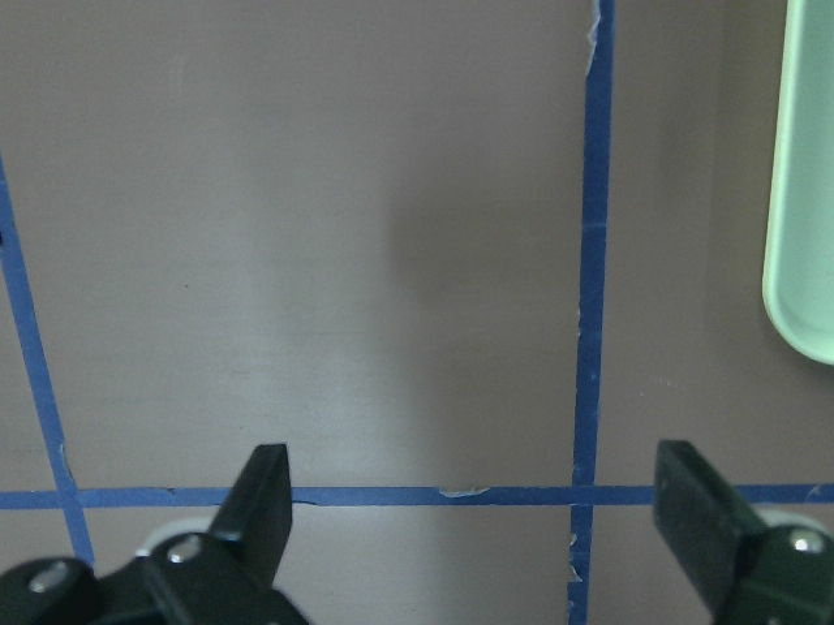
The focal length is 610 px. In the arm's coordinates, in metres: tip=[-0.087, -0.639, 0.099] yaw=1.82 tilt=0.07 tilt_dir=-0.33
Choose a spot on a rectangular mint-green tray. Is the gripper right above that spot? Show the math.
Rectangular mint-green tray: at (798, 280)
Spot straight below the gripper: (468, 344)
Gap right in the picture ≈ 0.126 m
Gap up in the picture ≈ 0.027 m
Picture right, in the arm's axes = (cos(yaw), sin(yaw)) = (cos(1.82), sin(1.82)) = (-0.247, 0.969)
Picture up, in the arm's axes = (-sin(yaw), cos(yaw)) = (-0.969, -0.247)
Move = gap right × picture right + gap up × picture up = 0.126 × (-0.247, 0.969) + 0.027 × (-0.969, -0.247) = (-0.057, 0.115) m
New position = tip + move = (-0.087, -0.639) + (-0.057, 0.115) = (-0.144, -0.524) m
Length of the move = √((-0.057)² + 0.115²) = 0.128 m
Lined up (within 0.02 m)? 0.128 ≥ 0.02, so no
